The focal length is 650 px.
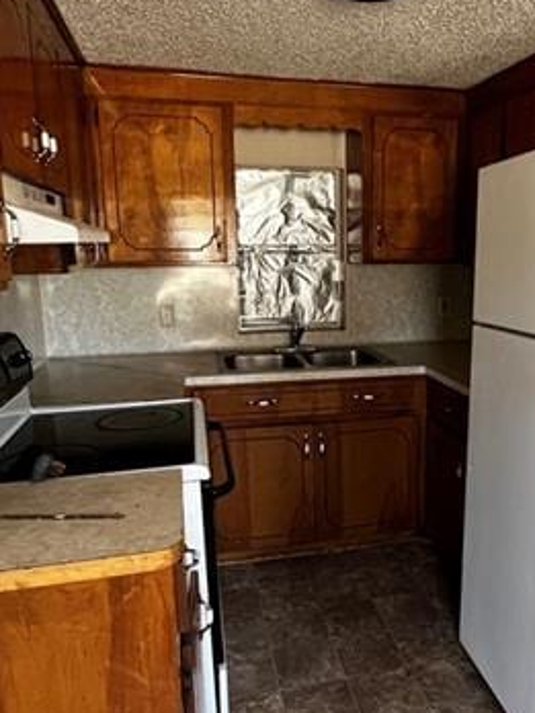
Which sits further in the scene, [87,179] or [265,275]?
[265,275]

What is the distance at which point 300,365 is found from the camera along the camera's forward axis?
132 inches

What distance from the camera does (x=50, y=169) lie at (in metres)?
2.20

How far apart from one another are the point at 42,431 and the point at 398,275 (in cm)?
208

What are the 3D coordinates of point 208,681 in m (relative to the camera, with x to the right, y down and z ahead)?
(-0.15, 0.89, 1.82)

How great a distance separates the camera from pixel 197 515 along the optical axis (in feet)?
5.62

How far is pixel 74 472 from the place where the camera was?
1804 mm

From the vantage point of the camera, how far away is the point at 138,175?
3073 mm

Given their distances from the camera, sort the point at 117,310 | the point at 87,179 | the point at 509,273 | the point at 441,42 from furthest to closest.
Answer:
1. the point at 117,310
2. the point at 87,179
3. the point at 441,42
4. the point at 509,273

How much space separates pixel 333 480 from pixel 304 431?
11.4 inches

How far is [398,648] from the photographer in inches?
94.4

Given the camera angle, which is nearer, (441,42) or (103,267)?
(441,42)

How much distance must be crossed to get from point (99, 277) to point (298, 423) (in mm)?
1250

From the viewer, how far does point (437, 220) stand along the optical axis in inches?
130

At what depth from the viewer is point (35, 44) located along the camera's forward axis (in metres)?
2.07

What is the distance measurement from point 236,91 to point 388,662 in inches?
98.3

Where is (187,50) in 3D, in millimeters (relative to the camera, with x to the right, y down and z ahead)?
(-296, -1228, 2709)

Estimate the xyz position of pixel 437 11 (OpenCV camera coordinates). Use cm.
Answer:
(58, -116, 214)

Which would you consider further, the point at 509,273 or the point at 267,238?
the point at 267,238

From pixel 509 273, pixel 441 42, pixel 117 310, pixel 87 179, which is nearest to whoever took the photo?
pixel 509 273

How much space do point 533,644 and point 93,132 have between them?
2652mm

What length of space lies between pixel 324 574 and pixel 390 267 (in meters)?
1.65

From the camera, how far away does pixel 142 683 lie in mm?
1288
